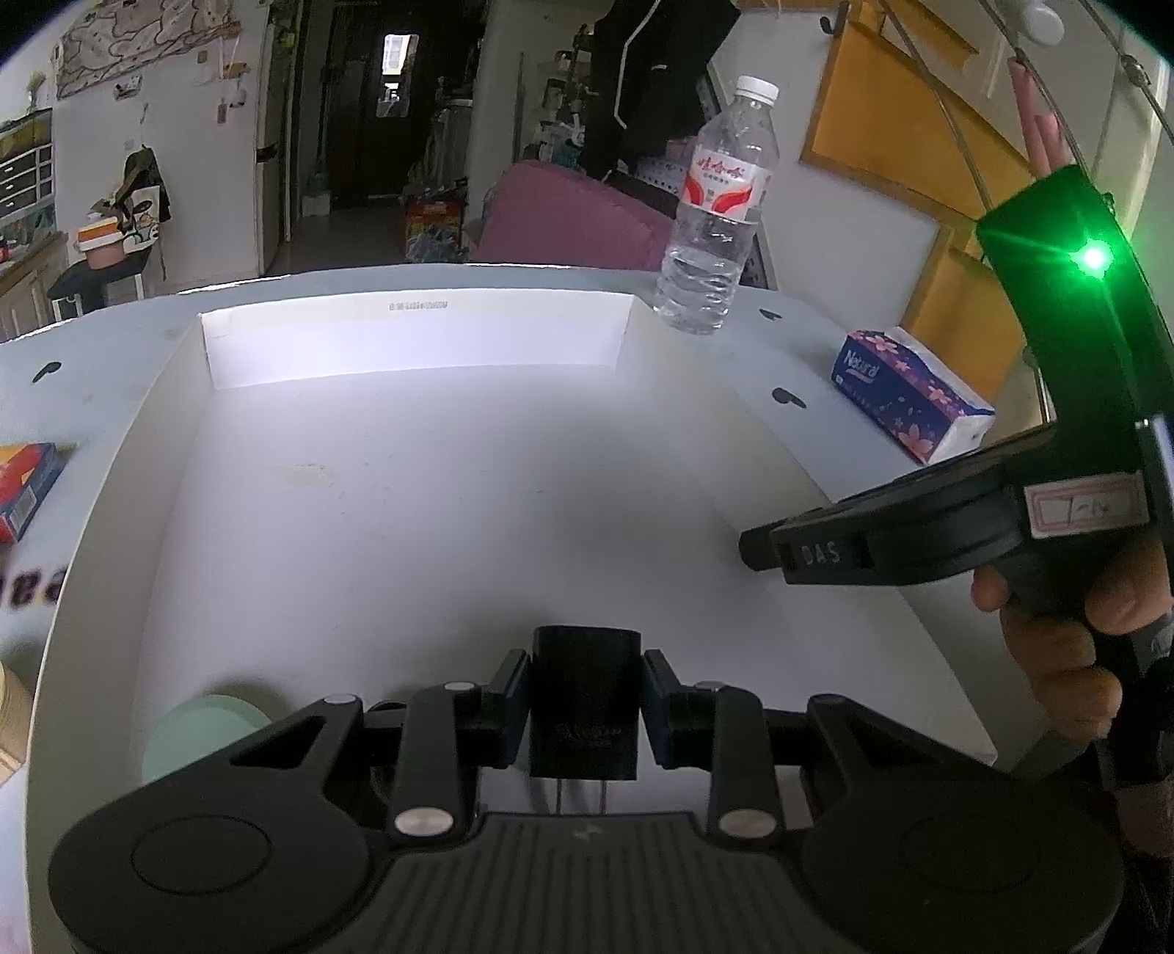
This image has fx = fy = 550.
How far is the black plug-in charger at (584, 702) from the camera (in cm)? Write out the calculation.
Real span ~ 4.0 cm
Edge pixels: (580, 779), (589, 627)
Span in the image = sqrt((589 - 580)**2 + (779 - 627)**2) = 152 px
Depth = focal length * real span / span in the image = 550 * 4.0 / 152 = 14.5 cm
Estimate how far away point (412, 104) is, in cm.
287.5
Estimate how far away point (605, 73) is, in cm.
76.7
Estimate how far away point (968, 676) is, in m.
0.21
